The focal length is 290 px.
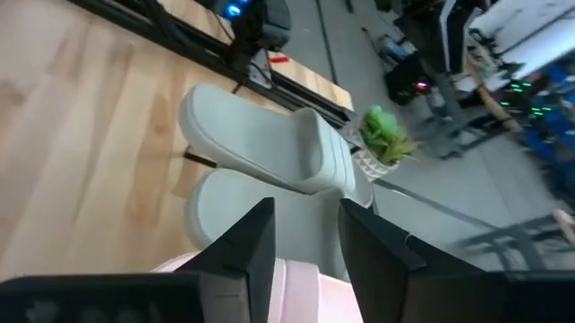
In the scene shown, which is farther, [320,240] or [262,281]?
[320,240]

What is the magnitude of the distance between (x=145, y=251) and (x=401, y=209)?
2452 millimetres

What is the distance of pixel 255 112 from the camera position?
0.33 m

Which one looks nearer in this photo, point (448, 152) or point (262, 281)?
point (262, 281)

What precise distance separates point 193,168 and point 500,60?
382.9 centimetres

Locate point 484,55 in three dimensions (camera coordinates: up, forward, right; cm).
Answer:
(115.6, 323.0, 221.3)

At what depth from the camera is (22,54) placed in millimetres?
371

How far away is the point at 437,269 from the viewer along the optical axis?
6.0 cm

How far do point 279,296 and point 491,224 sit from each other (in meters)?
4.12

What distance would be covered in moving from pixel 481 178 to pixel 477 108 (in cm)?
132.1

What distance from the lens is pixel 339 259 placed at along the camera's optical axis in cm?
26.2

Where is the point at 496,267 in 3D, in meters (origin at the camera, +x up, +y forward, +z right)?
(-1.027, 2.727, 1.979)

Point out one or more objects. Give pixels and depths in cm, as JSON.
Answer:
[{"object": "pink slides", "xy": [296, 278], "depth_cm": 21.1}]

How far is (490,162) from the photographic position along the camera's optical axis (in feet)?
14.99

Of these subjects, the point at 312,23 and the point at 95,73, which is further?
the point at 312,23

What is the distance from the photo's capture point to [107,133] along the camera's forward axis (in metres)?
0.39

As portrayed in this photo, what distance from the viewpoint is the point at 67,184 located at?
33.4cm

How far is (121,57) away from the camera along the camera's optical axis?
0.46 metres
